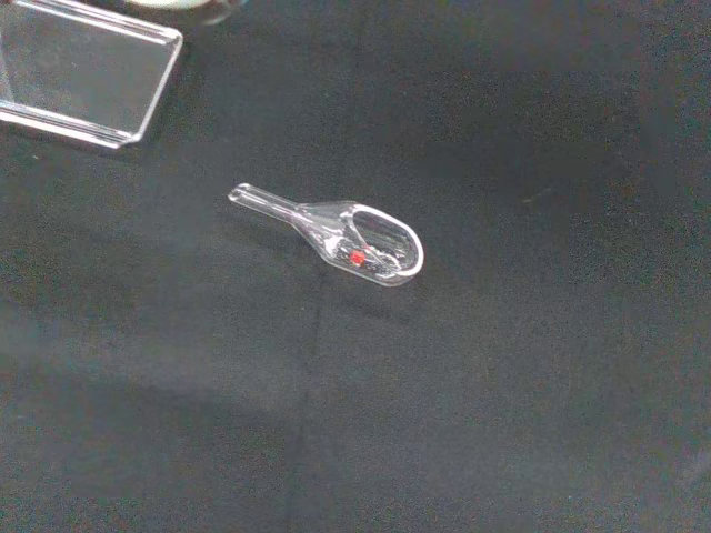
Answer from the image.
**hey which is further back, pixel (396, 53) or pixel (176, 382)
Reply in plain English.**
Pixel (396, 53) is further.

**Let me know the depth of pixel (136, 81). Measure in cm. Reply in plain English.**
Somewhere near 40.0 centimetres.

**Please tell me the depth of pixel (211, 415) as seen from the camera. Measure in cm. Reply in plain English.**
Looks like 30.1 centimetres.

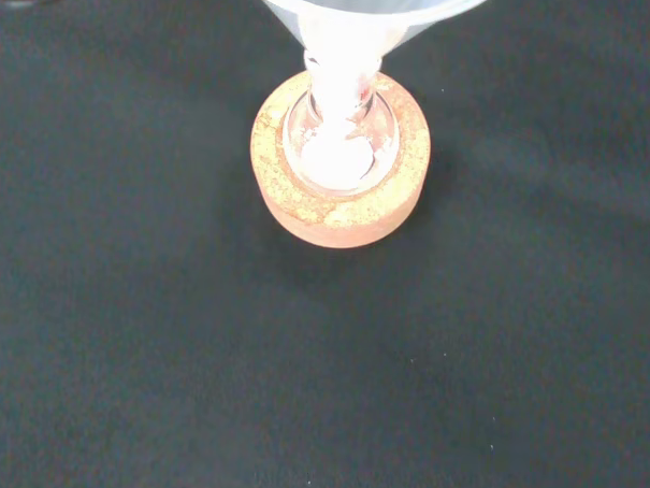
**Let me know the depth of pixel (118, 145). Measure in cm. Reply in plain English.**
Somewhere near 31.7 centimetres.

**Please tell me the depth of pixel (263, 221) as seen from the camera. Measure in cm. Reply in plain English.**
Looks like 30.5 centimetres.

